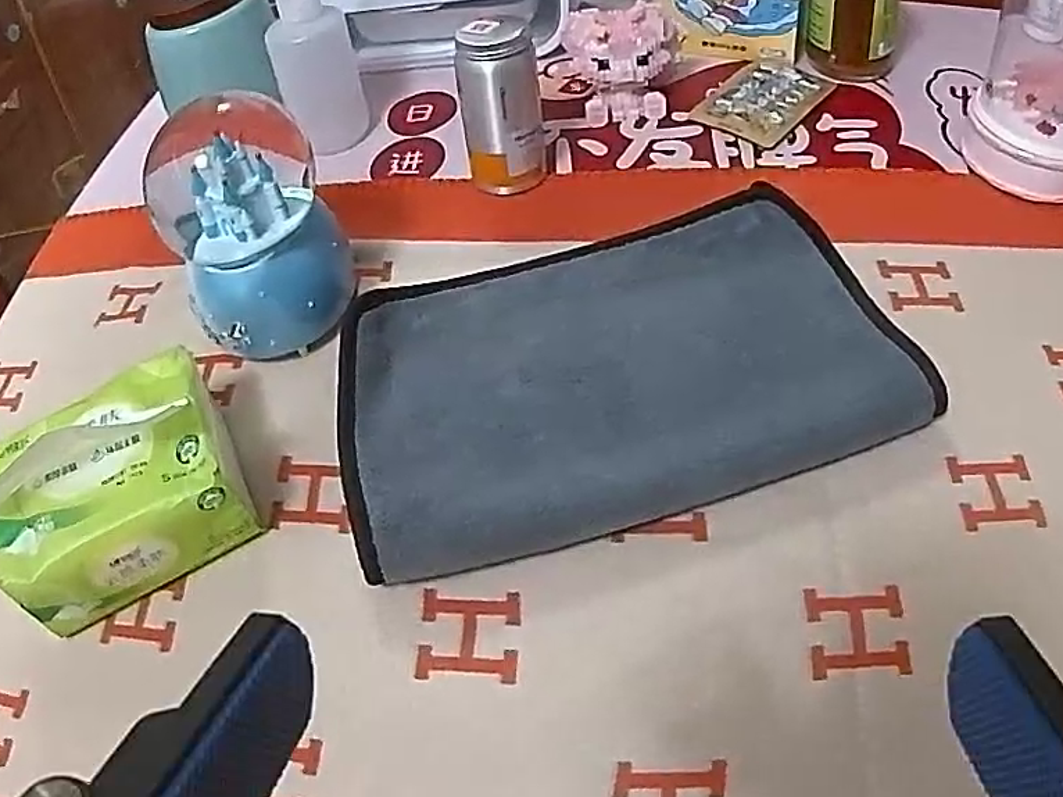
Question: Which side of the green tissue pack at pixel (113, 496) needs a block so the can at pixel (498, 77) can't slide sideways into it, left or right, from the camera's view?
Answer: right

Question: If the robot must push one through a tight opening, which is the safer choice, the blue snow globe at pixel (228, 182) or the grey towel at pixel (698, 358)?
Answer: the blue snow globe

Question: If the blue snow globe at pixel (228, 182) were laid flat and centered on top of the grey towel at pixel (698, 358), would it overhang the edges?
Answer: no

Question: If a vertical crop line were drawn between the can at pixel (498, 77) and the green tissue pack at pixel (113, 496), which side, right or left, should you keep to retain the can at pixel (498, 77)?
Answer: right

